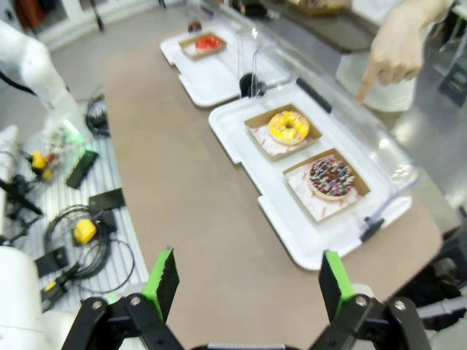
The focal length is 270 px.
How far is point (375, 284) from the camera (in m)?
0.430
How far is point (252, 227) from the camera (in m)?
0.512
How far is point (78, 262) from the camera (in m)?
0.609
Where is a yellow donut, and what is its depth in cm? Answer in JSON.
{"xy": [289, 127], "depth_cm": 62.0}
